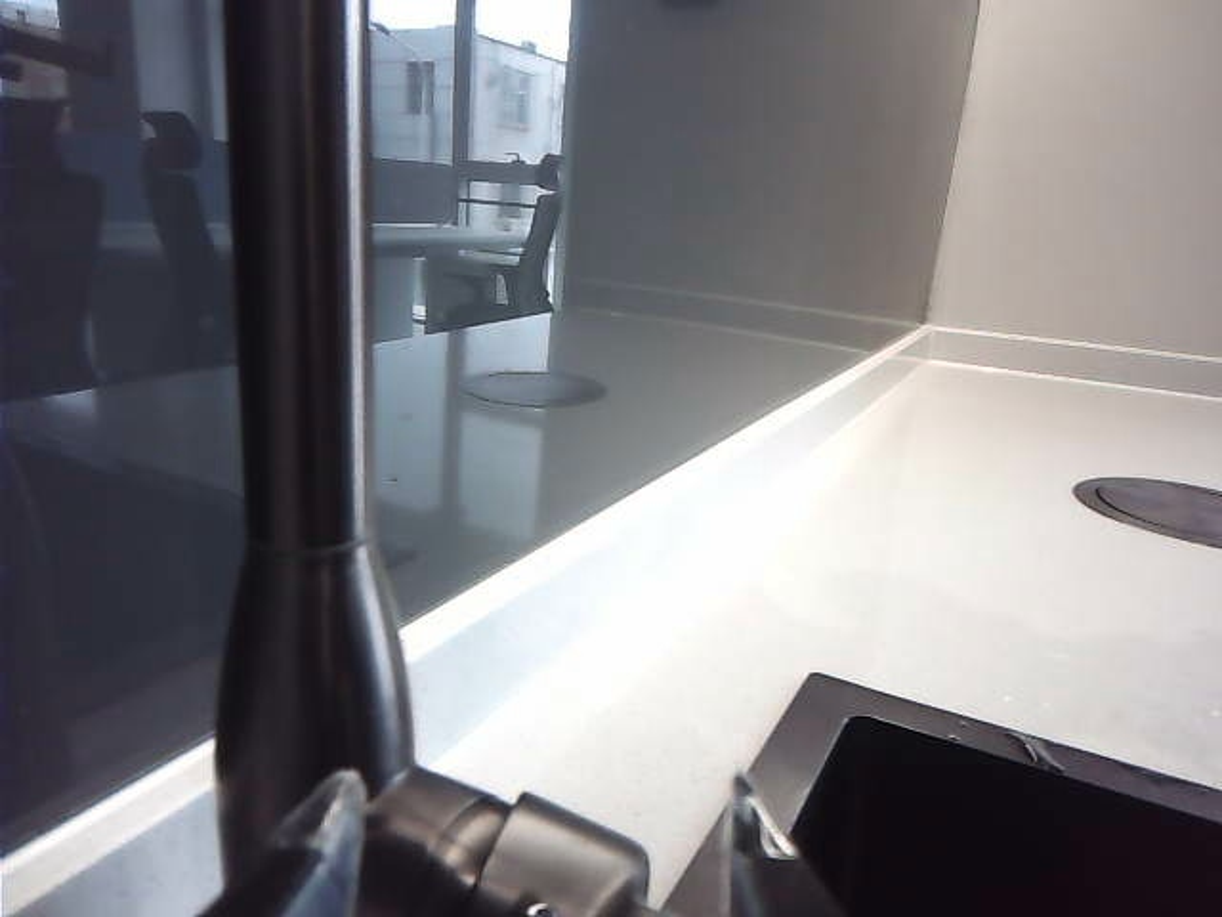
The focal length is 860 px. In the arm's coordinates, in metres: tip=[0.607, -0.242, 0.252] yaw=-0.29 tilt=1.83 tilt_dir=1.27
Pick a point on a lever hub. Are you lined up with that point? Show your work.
Lever hub: at (485, 853)
Where the gripper would land if lowered vertically: below the picture
Offset right in the picture ≈ -0.019 m
Offset up in the picture ≈ 0.060 m
Picture right, in the arm's axes = (cos(yaw), sin(yaw)) = (cos(-0.29), sin(-0.29)) = (0.958, -0.286)
Picture up, in the arm's axes = (-sin(yaw), cos(yaw)) = (0.286, 0.958)
Move = offset right × picture right + offset up × picture up = -0.019 × (0.958, -0.286) + 0.060 × (0.286, 0.958) = (-0.001, 0.063) m
New position = tip + move = (0.607, -0.242) + (-0.001, 0.063) = (0.606, -0.179) m
Length of the move = √((-0.001)² + 0.063²) = 0.063 m
Lined up (within 0.02 m)? 0.063 ≥ 0.02, so no
